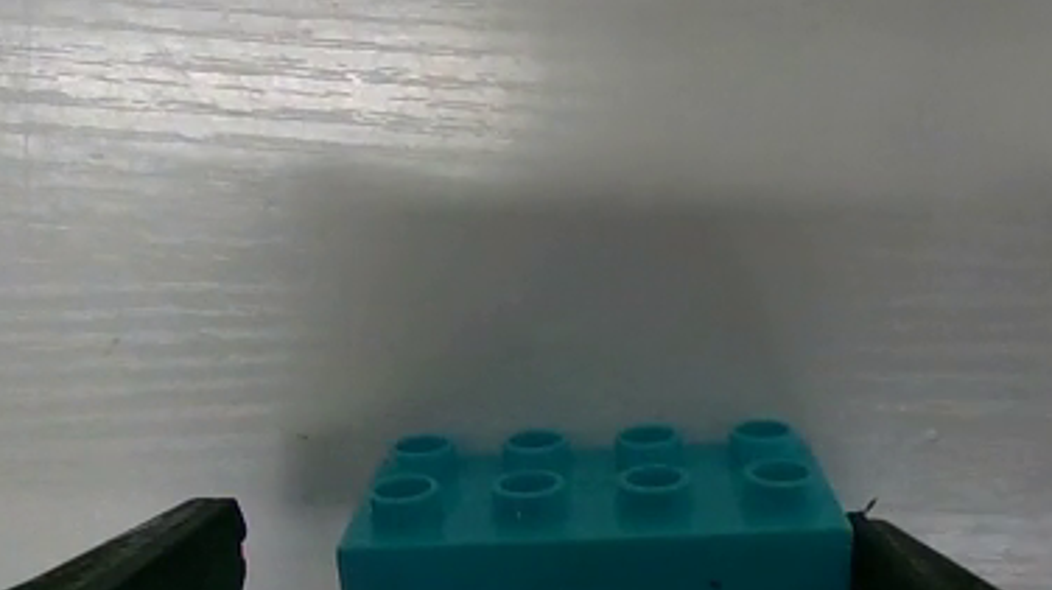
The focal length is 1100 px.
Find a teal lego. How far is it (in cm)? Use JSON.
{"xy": [647, 552], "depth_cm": 13.3}
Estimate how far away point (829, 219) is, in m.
0.152
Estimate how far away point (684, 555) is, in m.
0.132
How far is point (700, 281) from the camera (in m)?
0.155
